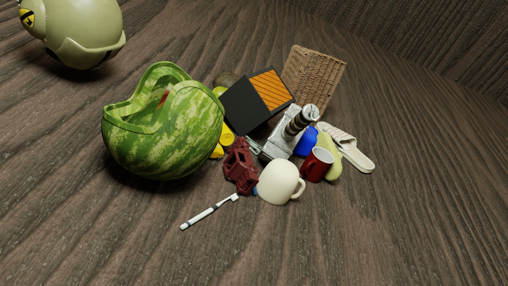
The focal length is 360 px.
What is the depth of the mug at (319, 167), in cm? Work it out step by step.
Edges: (326, 149), (306, 180)
True span ≈ 10.7 cm
Apparent span = √((326 − 306)² + (180 − 149)²) = 37 px
Depth = focal length × true span / apparent span = 360 × 10.7 / 37 = 104.1 cm
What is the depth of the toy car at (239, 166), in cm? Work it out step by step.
Edges: (232, 144), (249, 194)
True span ≈ 13.8 cm
Apparent span = √((249 − 232)² + (194 − 144)²) = 53 px
Depth = focal length × true span / apparent span = 360 × 13.8 / 53 = 93.7 cm
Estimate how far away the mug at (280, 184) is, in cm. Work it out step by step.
Edges: (256, 185), (305, 185)
True span ≈ 12.9 cm
Apparent span = 305 − 256 = 49 px
Depth = focal length × true span / apparent span = 360 × 12.9 / 49 = 94.8 cm
